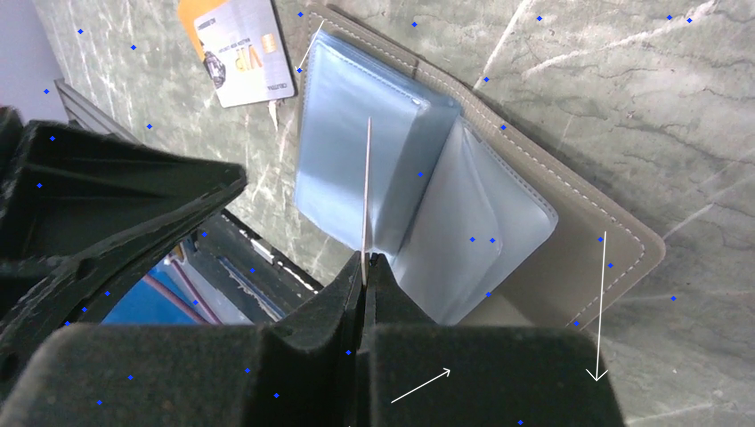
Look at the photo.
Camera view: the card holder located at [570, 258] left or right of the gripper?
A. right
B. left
A

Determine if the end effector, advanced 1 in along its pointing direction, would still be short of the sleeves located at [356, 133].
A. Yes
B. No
A

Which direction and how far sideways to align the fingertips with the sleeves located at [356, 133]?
left: 0.2 in

